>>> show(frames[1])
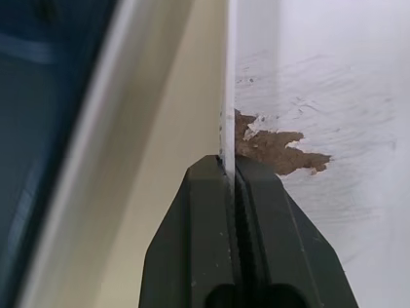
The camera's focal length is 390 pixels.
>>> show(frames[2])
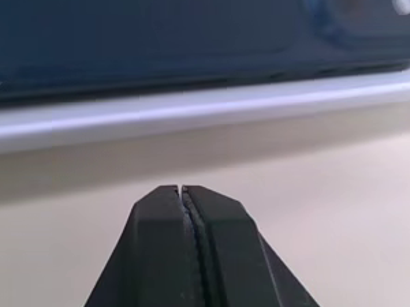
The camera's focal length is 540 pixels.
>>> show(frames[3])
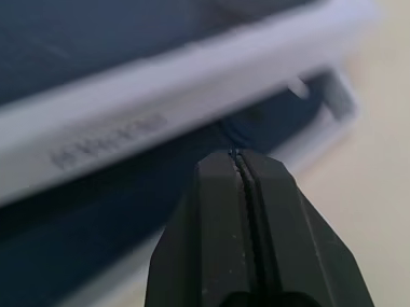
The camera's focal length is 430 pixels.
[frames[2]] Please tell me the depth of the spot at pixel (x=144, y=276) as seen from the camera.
approximately 6.7cm
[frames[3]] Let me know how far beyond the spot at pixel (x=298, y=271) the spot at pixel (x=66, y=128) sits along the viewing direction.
approximately 2.4cm
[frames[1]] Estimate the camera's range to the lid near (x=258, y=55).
approximately 11.2cm
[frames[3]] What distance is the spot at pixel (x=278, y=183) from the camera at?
approximately 7.5cm
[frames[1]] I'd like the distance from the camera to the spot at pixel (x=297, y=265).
approximately 6.4cm
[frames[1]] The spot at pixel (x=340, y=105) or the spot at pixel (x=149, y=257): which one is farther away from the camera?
the spot at pixel (x=340, y=105)
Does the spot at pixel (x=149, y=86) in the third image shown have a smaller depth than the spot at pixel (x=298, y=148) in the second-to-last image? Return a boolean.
true
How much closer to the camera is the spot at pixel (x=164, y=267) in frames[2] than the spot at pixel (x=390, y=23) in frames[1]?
5.0cm
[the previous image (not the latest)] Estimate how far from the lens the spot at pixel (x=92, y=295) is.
approximately 7.0cm
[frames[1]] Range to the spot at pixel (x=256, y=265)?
approximately 6.4cm
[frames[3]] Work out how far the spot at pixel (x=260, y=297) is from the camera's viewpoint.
approximately 6.3cm
